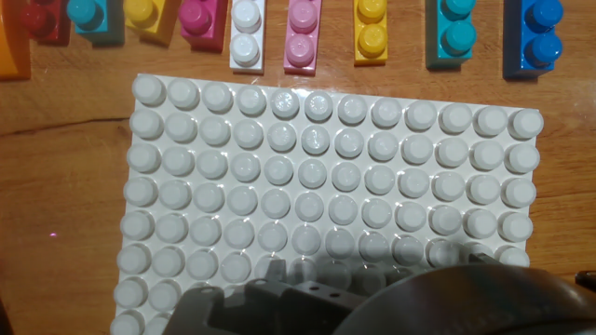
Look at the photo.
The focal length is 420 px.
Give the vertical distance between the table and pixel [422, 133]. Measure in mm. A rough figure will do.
25

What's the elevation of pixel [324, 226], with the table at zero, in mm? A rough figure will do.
24

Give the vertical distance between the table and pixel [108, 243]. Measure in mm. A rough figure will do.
0

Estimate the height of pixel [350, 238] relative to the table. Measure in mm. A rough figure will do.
28

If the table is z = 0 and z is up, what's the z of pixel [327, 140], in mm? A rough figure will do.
31

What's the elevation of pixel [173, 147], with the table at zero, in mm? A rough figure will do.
36

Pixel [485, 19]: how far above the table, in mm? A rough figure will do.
0

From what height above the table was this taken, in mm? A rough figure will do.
423

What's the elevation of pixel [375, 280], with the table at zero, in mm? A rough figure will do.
37

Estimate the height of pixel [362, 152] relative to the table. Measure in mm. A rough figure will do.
23

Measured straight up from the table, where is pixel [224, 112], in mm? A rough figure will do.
28

